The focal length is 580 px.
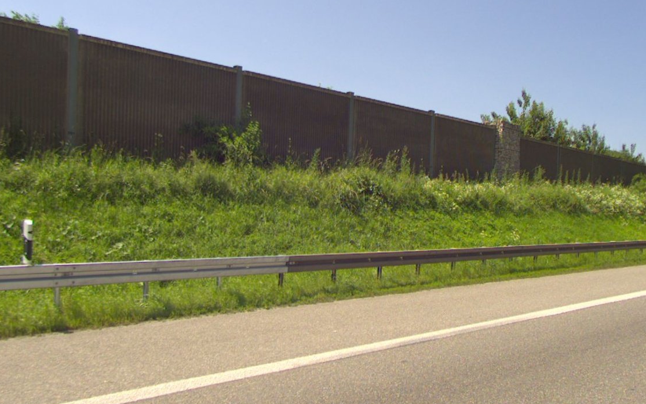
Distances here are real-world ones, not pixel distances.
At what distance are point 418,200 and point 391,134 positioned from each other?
3666 mm

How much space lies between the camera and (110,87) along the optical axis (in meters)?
15.0

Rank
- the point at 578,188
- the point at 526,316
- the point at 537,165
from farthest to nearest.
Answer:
the point at 537,165 > the point at 578,188 > the point at 526,316

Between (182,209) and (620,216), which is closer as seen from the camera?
(182,209)

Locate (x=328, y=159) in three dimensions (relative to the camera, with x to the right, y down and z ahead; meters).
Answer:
(0.21, -1.42, 20.25)

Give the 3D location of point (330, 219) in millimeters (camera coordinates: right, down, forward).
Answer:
(216, 497, 16238)

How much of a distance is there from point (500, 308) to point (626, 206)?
25937 millimetres

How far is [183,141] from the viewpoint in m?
16.5

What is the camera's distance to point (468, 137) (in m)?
26.2

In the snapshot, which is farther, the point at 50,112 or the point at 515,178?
the point at 515,178

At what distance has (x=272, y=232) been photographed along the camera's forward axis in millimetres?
14473

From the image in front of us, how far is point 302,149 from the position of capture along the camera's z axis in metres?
19.4

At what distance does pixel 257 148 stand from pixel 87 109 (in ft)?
16.0

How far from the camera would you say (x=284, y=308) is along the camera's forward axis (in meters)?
9.23

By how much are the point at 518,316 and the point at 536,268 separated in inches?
290

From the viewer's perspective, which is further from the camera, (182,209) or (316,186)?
(316,186)

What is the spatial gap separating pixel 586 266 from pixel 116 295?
13383mm

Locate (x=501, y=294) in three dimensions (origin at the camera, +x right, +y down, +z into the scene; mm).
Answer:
(3466, 1729, 11204)

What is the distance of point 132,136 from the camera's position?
50.5ft

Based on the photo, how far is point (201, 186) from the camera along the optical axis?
14710 mm

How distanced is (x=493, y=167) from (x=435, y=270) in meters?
15.8

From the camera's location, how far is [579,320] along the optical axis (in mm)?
8412

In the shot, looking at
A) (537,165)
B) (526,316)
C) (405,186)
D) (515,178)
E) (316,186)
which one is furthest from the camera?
(537,165)
